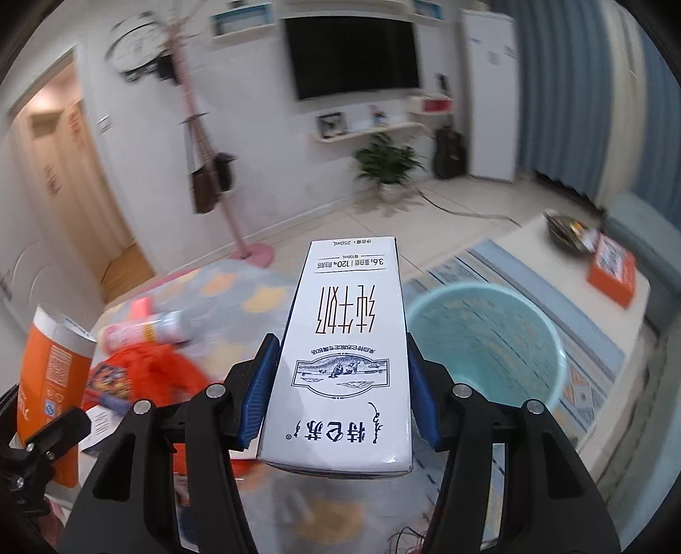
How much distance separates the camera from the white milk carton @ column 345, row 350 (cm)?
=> 10.5 cm
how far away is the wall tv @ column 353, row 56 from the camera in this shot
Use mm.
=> 1322 mm
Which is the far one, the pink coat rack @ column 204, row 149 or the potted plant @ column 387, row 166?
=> the potted plant
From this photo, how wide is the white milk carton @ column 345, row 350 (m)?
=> 0.052 m
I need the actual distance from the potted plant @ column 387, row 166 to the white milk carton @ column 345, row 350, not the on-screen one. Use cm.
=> 187.2 cm
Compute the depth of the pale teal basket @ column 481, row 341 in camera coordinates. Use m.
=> 0.452 m
